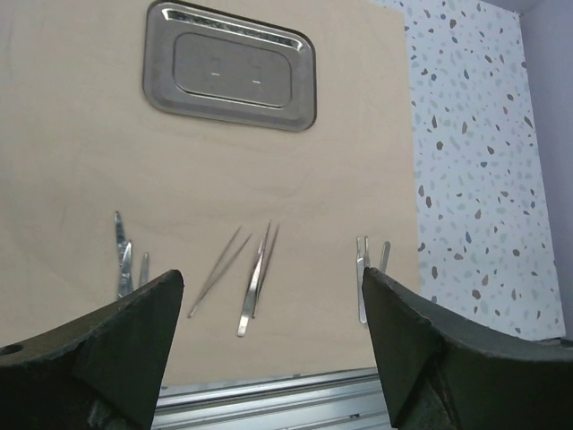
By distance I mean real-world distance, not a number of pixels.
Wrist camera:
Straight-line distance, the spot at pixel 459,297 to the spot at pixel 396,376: 55.1 cm.
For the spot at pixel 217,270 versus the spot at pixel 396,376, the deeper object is the spot at pixel 217,270.
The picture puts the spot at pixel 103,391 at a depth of 8.4 cm.
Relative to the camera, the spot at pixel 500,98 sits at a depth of 71.7 cm.
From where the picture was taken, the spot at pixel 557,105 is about 73.1 cm away.
